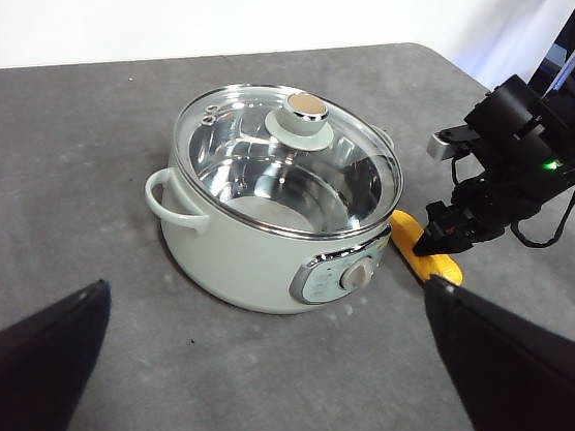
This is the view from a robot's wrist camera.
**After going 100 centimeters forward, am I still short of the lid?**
no

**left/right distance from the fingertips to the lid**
1.4 centimeters right

